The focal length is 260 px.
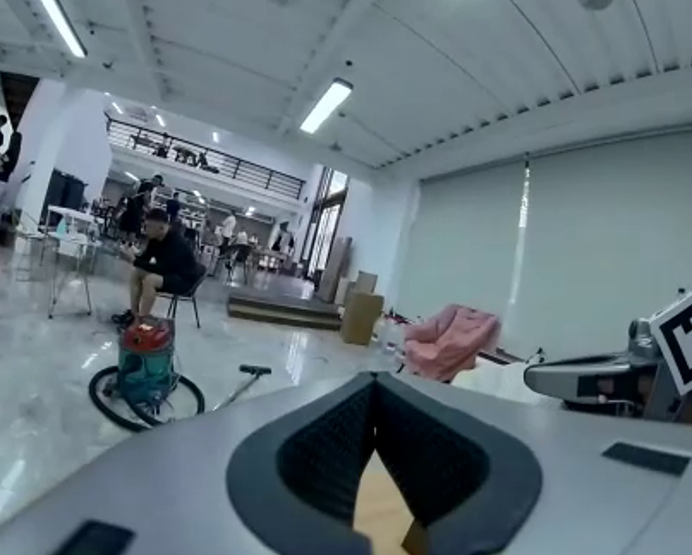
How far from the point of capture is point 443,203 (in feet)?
10.404

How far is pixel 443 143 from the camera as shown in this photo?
288.2 centimetres

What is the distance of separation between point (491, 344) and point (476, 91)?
7.801 ft

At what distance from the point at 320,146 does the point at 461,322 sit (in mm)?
3261

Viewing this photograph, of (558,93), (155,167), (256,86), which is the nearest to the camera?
(558,93)

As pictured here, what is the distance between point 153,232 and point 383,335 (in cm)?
265.1

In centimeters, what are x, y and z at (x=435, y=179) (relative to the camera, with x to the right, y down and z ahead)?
(126.4, -138.4, 338.4)

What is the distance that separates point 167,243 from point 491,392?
2894 mm

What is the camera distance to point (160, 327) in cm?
131.1

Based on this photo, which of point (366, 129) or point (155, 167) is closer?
point (366, 129)

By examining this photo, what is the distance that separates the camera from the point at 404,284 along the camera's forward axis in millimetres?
3609

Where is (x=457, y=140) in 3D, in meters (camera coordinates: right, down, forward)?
(1.325, -1.632, 2.665)

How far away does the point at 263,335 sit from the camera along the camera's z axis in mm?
2900

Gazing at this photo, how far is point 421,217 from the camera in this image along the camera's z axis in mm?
3513

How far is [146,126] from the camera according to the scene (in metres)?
4.171

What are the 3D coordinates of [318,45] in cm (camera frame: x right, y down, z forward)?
(-28.1, -200.3, 175.2)

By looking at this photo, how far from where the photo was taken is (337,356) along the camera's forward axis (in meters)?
2.832

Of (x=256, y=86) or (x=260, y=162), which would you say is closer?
(x=256, y=86)

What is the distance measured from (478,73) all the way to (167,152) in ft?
18.324

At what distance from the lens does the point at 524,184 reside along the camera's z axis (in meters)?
2.173

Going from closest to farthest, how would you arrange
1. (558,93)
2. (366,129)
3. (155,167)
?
1. (558,93)
2. (366,129)
3. (155,167)

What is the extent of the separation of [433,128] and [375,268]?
7.255 ft

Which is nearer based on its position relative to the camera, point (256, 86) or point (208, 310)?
point (256, 86)
